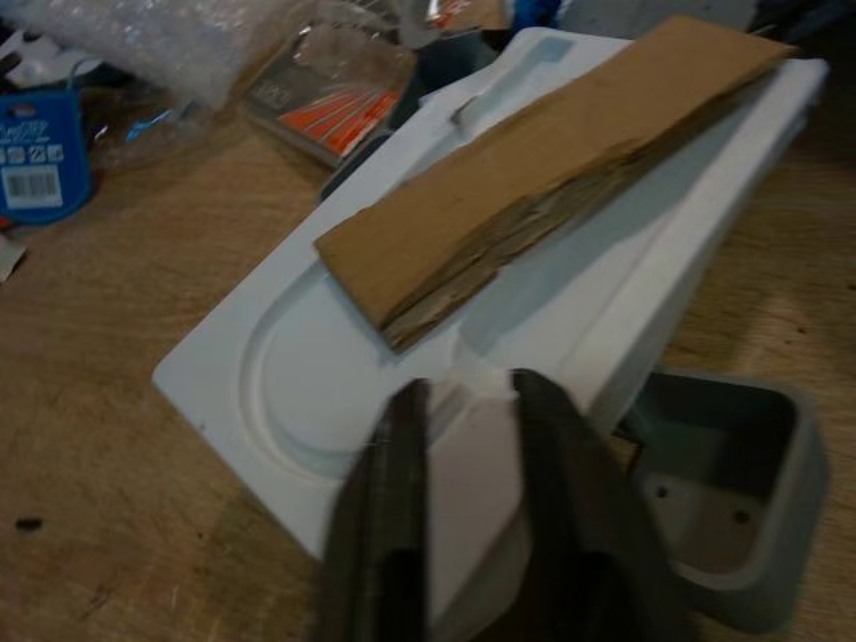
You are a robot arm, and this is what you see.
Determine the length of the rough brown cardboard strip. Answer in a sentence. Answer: It comes to about 138 mm.
